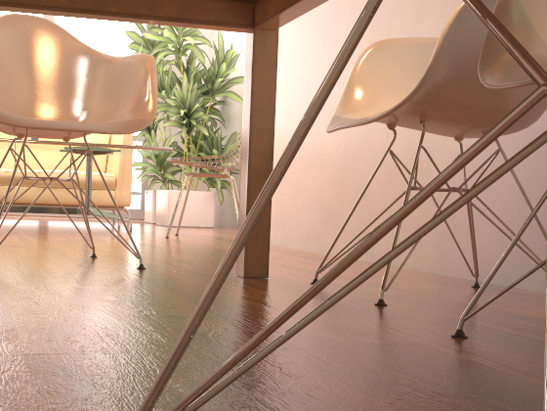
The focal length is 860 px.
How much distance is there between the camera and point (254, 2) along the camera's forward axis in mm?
2491

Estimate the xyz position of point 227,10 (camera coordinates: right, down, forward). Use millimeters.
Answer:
(-132, -546, 2457)

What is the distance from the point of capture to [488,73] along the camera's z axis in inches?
59.2

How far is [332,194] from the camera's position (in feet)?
12.7

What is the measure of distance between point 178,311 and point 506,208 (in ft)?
4.35

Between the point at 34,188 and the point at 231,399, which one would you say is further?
the point at 34,188

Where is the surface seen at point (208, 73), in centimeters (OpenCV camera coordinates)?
(-54, -108, 713)

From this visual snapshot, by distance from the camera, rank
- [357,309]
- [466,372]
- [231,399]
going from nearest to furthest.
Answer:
[231,399] → [466,372] → [357,309]

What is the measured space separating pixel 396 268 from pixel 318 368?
2086 mm

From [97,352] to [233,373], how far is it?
0.64 meters

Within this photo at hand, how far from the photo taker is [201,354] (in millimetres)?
1194

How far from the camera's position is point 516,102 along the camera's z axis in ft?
6.76

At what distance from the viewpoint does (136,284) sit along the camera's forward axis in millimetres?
2156

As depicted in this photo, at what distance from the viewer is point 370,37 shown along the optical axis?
3580mm

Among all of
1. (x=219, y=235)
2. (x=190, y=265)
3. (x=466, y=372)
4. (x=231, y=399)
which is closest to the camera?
(x=231, y=399)

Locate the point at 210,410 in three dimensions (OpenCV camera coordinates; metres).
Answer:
(-0.06, 0.21, 0.87)

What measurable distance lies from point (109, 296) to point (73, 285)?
232 mm

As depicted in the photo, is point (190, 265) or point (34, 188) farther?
point (34, 188)

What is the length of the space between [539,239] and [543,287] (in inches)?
5.3

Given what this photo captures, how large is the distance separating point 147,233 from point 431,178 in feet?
9.43

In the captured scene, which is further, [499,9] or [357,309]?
[357,309]

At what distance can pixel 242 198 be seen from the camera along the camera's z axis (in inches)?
99.2

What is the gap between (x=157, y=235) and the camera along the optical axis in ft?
17.5
